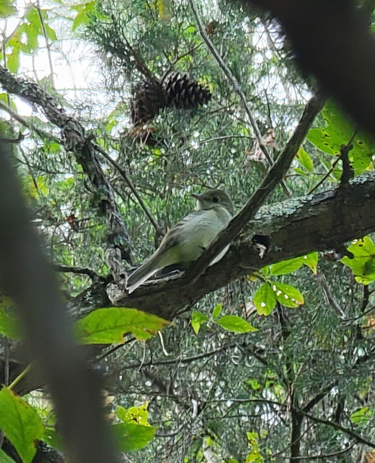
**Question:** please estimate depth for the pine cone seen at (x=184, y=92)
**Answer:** 40.1 inches

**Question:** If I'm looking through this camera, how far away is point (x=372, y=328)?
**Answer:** 38.3 inches

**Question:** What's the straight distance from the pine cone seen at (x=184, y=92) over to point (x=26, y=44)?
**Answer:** 12.8 inches

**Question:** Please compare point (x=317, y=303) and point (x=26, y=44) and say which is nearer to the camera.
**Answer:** point (x=317, y=303)

